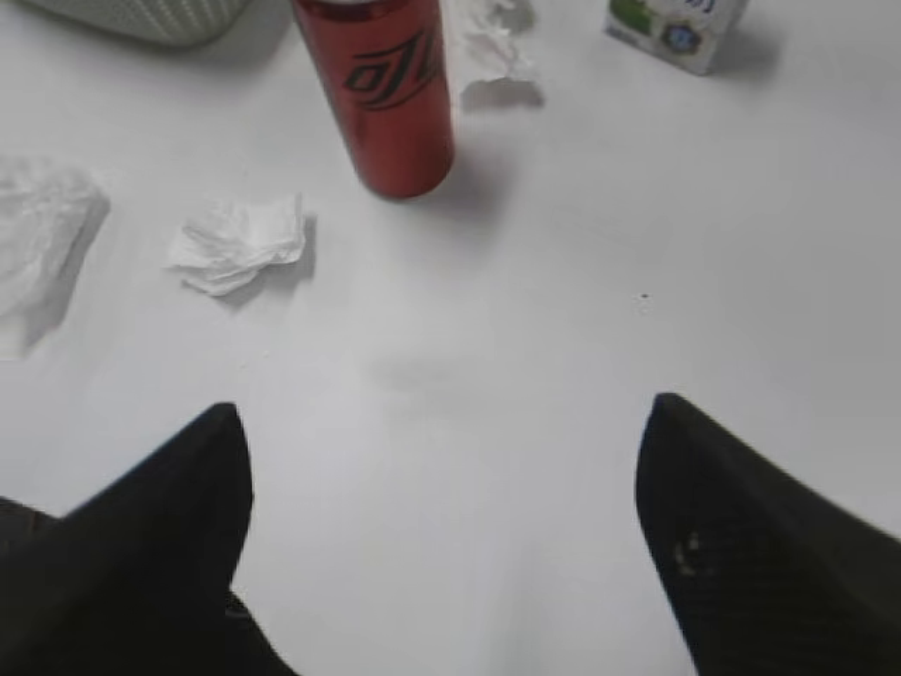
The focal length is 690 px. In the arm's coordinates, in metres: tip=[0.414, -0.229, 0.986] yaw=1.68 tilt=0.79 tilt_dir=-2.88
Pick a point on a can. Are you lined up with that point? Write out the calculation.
Can: pixel (376, 49)
Going straight down, the gripper lands at: (506, 523)
Offset right in the picture ~ -0.036 m
Offset up in the picture ~ 0.161 m
Picture right, in the arm's axes = (cos(yaw), sin(yaw)) = (cos(1.68), sin(1.68)) = (-0.109, 0.994)
Picture up, in the arm's axes = (-sin(yaw), cos(yaw)) = (-0.994, -0.109)
Move = offset right * picture right + offset up * picture up = -0.036 * (-0.109, 0.994) + 0.161 * (-0.994, -0.109) = (-0.156, -0.053) m
Target = tip + move = (0.414, -0.229) + (-0.156, -0.053) = (0.258, -0.282) m
Length of the move = sqrt((-0.156)**2 + (-0.053)**2) = 0.165 m
Lined up (within 0.02 m)? 0.165 >= 0.02, so no
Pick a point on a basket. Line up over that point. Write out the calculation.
Basket: pixel (164, 21)
Going straight down, the gripper lands at: (506, 523)
Offset right in the picture ~ -0.171 m
Offset up in the picture ~ 0.258 m
Picture right, in the arm's axes = (cos(yaw), sin(yaw)) = (cos(1.68), sin(1.68)) = (-0.109, 0.994)
Picture up, in the arm's axes = (-sin(yaw), cos(yaw)) = (-0.994, -0.109)
Move = offset right * picture right + offset up * picture up = -0.171 * (-0.109, 0.994) + 0.258 * (-0.994, -0.109) = (-0.238, -0.198) m
Target = tip + move = (0.414, -0.229) + (-0.238, -0.198) = (0.176, -0.427) m
Length of the move = sqrt((-0.238)**2 + (-0.198)**2) = 0.310 m
Lined up already (within 0.02 m)? 0.310 >= 0.02, so no
